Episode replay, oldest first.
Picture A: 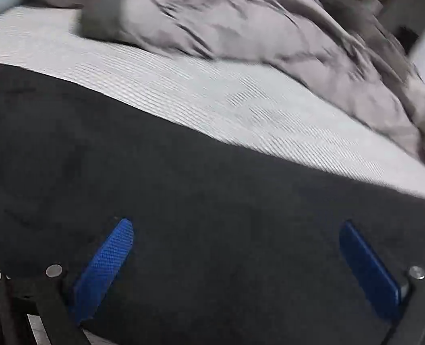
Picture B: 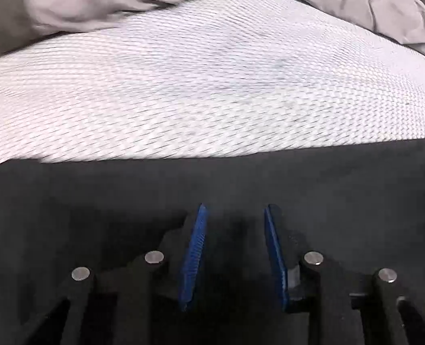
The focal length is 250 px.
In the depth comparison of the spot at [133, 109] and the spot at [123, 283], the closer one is the spot at [123, 283].
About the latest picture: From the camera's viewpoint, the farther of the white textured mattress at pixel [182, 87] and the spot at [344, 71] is the spot at [344, 71].
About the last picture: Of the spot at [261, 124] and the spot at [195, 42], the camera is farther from the spot at [195, 42].
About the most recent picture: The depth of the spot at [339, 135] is 231 millimeters.
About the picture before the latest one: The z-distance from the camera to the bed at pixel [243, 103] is 436 millimeters.
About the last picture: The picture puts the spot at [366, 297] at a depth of 61 millimeters.
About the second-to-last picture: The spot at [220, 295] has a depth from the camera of 180 millimeters.
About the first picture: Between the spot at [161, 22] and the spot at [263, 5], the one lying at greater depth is the spot at [263, 5].
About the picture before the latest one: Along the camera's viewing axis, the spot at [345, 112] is 612 millimeters out.
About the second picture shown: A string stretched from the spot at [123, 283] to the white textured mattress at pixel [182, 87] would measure 219 millimeters.
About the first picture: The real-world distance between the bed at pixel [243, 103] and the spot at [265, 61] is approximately 243 millimeters.
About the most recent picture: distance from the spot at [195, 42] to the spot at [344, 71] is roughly 218 millimeters
